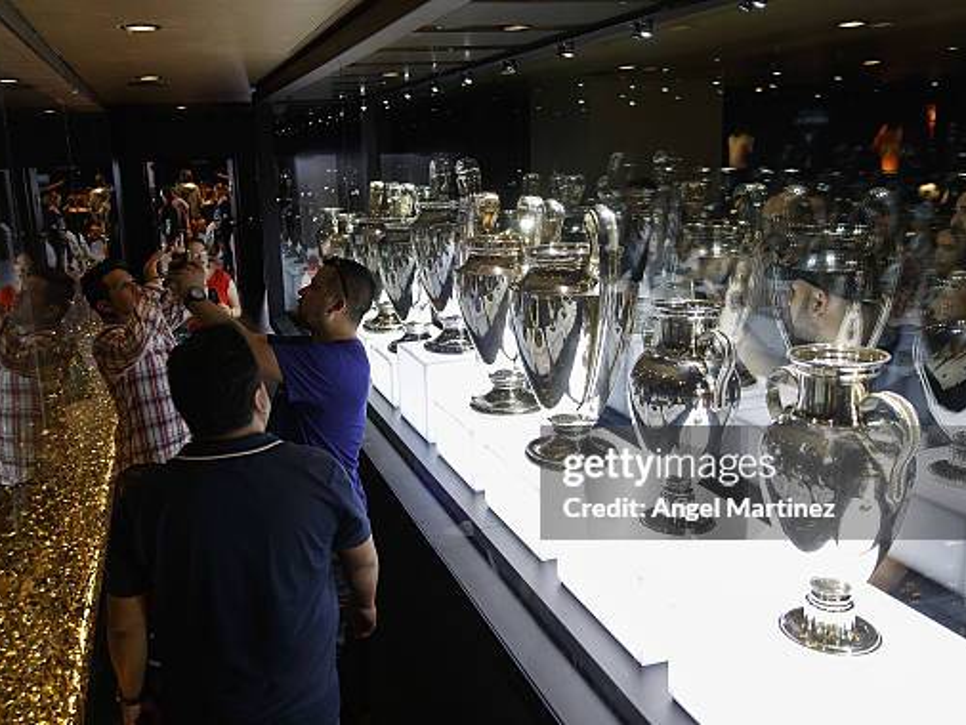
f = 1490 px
Between pixel <716, 374> and the silver trophy at pixel <837, 476>, which is further from where the shot was taken?
(1) the silver trophy at pixel <837, 476>
(2) pixel <716, 374>
Answer: 2
Any idea how far the silver trophy at pixel <837, 476> is from pixel <293, 575>?
(1) 1.3 ft
(2) 6.7 ft
(3) 2.2 ft
(4) 3.8 ft
Answer: 4
I want to know how far pixel <293, 575> is from the camera.
(1) 22.9 ft
(2) 10.6 ft
(3) 4.9 ft
Answer: 2
Camera-to-pixel <779, 584> range?
(1) 15.7 ft
(2) 10.1 ft
Answer: 2
How far from the camera would you say pixel <924, 111> is?
(1) 13.1 ft
(2) 24.7 ft
Answer: 1
